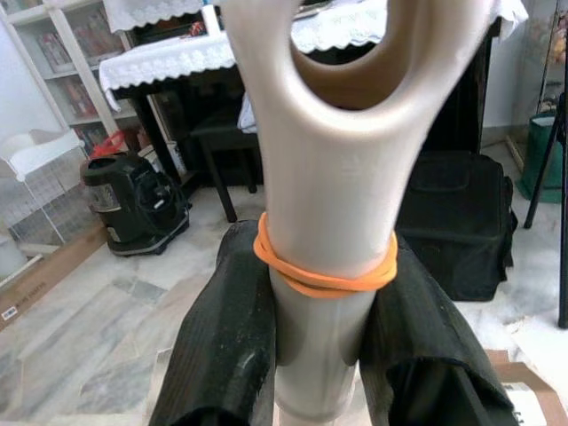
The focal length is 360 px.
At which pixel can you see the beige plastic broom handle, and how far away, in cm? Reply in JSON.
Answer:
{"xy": [329, 177], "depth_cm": 6.2}

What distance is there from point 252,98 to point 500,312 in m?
1.117

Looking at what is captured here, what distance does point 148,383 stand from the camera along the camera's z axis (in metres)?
1.008

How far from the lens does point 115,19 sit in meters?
1.502

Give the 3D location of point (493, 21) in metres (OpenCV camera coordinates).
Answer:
(0.546, -0.500, 0.950)

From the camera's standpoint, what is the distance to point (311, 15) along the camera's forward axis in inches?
44.20

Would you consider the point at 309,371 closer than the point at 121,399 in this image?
Yes

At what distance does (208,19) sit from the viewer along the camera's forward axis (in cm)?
129.4

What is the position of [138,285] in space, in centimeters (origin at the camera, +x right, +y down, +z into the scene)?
(-57.0, 28.6, 139.0)

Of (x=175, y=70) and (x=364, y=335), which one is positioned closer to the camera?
(x=364, y=335)

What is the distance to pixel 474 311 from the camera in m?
0.991

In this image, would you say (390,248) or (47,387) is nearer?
(390,248)

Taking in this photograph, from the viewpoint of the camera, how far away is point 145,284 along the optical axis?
1.386 metres

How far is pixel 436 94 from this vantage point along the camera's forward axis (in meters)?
0.061

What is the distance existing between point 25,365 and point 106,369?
0.313 metres

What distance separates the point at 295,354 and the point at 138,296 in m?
1.402

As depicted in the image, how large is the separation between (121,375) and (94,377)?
0.088 meters

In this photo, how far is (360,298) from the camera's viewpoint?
0.208 ft
